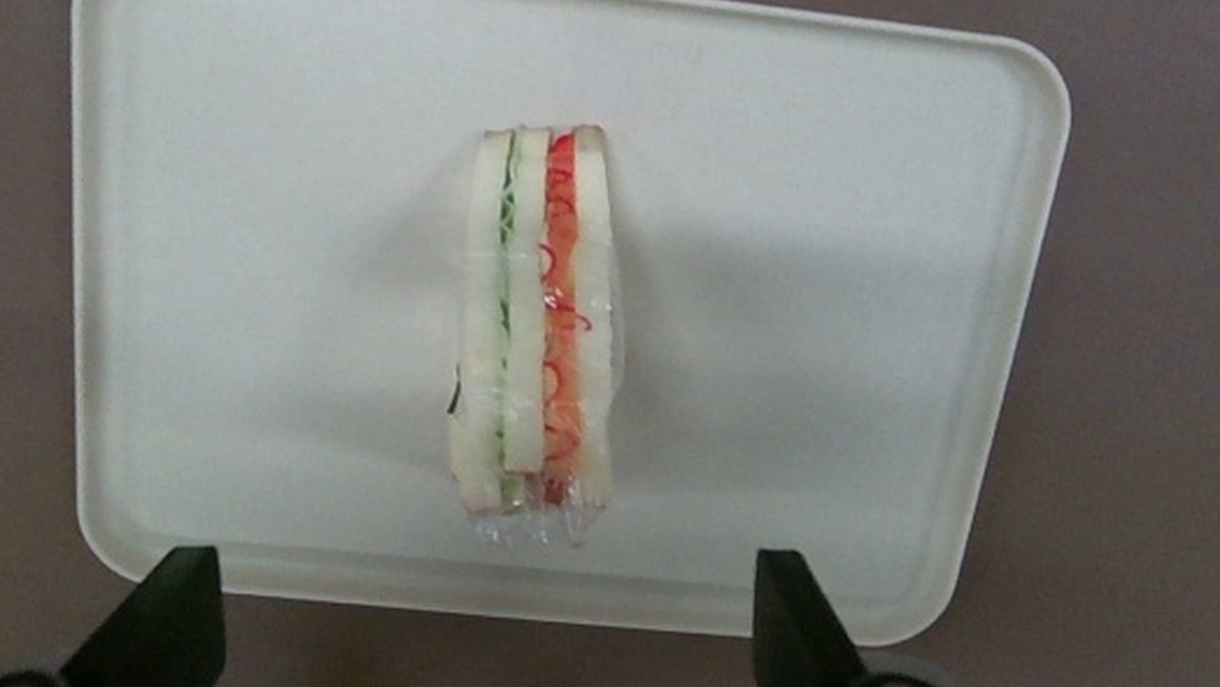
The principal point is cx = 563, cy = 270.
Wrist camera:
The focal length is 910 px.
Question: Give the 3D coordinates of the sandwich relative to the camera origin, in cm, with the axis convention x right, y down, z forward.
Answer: (-0.8, 2.0, 30.3)

